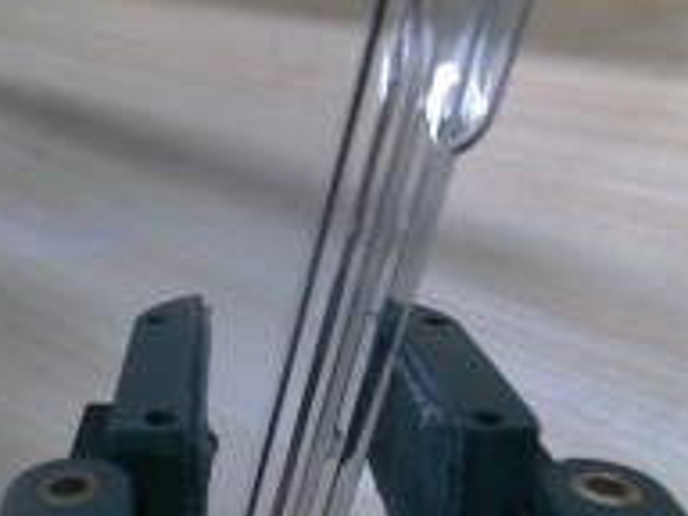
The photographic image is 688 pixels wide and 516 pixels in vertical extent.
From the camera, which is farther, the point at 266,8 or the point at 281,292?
the point at 266,8

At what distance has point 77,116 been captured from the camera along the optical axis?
24.2 cm

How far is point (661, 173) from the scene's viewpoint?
171 millimetres

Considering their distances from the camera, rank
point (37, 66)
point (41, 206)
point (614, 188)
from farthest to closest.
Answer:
point (37, 66)
point (41, 206)
point (614, 188)

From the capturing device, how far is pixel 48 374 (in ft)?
0.617

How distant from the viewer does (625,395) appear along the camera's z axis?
14.8cm

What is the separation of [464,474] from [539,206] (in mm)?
110

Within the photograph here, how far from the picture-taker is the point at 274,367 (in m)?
0.170

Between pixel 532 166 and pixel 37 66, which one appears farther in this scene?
pixel 37 66

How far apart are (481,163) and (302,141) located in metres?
0.048

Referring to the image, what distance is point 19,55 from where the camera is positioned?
10.80 inches

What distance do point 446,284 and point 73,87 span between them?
0.151 meters

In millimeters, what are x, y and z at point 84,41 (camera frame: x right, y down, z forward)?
(-90, -75, 265)

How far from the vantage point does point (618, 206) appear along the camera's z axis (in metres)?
0.170

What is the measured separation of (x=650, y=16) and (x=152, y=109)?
5.22 inches

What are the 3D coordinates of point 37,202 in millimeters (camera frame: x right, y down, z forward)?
(-93, -17, 226)

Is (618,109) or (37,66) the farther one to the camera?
(37,66)

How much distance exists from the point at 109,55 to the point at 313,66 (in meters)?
0.078

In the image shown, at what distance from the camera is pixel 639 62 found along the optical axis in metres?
0.188

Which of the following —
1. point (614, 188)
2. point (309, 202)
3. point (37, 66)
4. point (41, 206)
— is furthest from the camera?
point (37, 66)

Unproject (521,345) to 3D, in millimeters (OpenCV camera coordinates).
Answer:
(34, 17, 159)

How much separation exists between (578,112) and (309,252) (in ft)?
0.219

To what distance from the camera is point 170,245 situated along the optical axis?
0.656 feet
